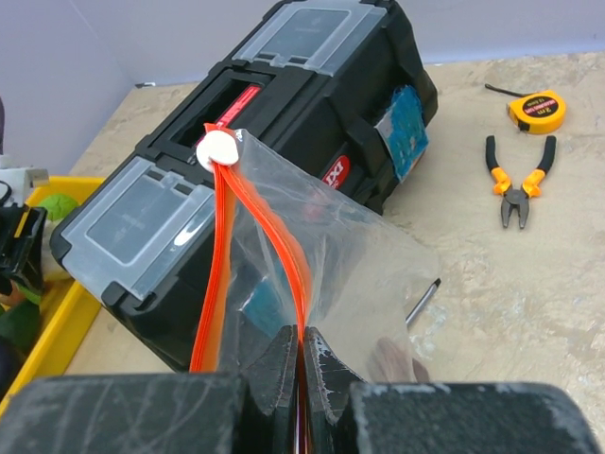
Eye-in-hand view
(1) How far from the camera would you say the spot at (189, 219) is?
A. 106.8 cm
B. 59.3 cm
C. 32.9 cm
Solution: C. 32.9 cm
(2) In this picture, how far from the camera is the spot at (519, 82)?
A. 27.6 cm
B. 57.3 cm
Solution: B. 57.3 cm
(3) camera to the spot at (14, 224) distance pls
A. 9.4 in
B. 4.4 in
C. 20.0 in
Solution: C. 20.0 in
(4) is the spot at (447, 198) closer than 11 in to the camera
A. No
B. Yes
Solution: A. No
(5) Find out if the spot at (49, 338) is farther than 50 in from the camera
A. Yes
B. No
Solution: B. No
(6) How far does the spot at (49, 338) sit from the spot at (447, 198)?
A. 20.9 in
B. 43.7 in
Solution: A. 20.9 in
